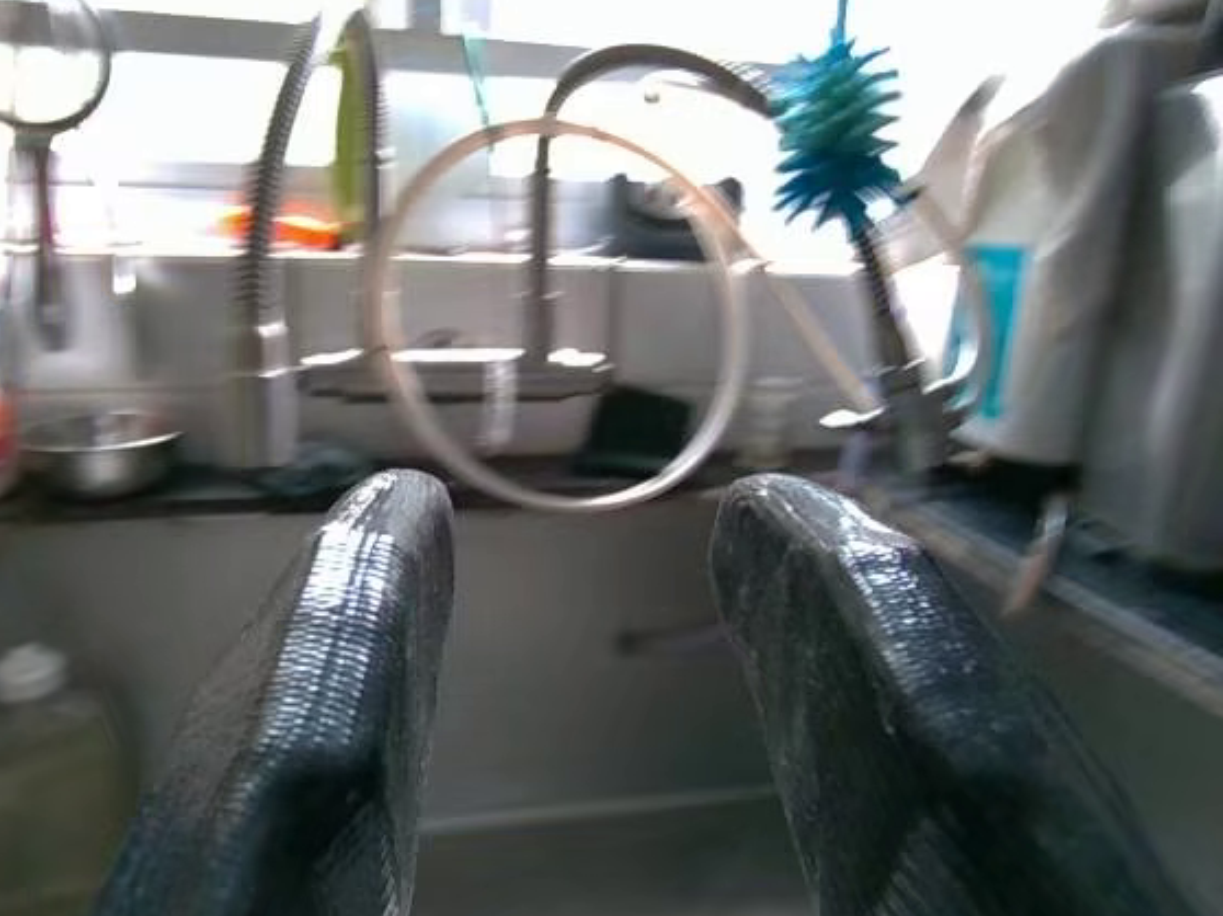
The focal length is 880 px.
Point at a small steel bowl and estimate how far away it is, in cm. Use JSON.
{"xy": [90, 454], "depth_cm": 47.3}
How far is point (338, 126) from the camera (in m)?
0.500
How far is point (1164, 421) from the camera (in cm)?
41.5
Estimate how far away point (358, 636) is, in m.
0.064
